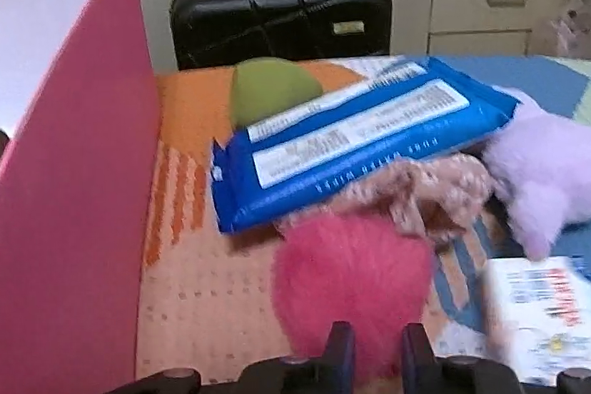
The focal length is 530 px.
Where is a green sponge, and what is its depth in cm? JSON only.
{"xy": [265, 85], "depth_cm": 25.8}
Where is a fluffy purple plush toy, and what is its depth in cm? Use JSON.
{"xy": [554, 171], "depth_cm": 21.5}
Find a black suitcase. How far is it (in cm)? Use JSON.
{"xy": [325, 7], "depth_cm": 76.7}
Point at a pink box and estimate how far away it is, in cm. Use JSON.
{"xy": [31, 43], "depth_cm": 23.5}
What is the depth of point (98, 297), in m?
0.15
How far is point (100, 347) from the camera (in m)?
0.14
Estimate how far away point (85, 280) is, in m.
0.14
